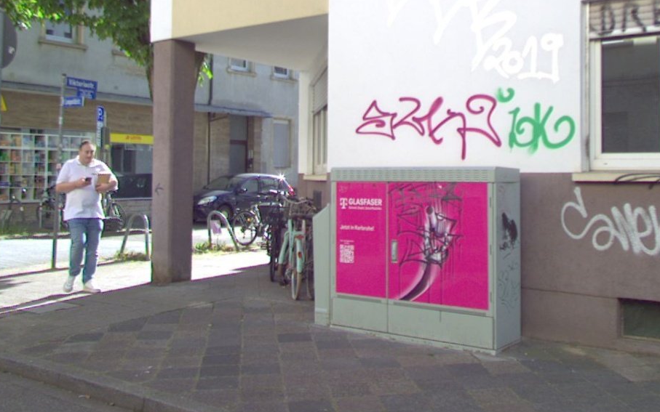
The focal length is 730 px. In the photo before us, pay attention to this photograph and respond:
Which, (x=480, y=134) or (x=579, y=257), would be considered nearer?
(x=579, y=257)

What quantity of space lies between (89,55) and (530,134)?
1877 cm

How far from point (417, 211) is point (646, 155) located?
6.32ft

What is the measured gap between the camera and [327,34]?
8673mm

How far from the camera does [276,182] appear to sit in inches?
938

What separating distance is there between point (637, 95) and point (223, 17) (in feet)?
15.9

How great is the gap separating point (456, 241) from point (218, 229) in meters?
8.49

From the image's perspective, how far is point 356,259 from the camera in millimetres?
6601

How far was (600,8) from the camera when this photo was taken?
5915 millimetres

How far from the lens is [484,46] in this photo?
21.3 feet

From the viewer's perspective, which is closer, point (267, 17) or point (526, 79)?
point (526, 79)

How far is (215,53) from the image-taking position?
32.8 ft

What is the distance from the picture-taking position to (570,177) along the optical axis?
605cm

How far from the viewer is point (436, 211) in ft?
20.1

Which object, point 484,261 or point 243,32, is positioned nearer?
point 484,261

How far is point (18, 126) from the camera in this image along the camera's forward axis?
20522 millimetres

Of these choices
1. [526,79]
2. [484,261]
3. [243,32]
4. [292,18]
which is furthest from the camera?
[243,32]

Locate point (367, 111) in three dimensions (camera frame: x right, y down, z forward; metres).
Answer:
(0.39, -0.93, 7.31)

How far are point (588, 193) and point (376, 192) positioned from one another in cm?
180

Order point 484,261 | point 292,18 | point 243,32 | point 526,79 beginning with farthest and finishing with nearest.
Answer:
point 243,32, point 292,18, point 526,79, point 484,261

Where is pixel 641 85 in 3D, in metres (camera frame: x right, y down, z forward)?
(2.55, -0.96, 5.78)

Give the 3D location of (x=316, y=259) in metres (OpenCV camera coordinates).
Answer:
(-0.13, 0.55, 8.01)

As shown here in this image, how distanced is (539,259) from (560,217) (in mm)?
402
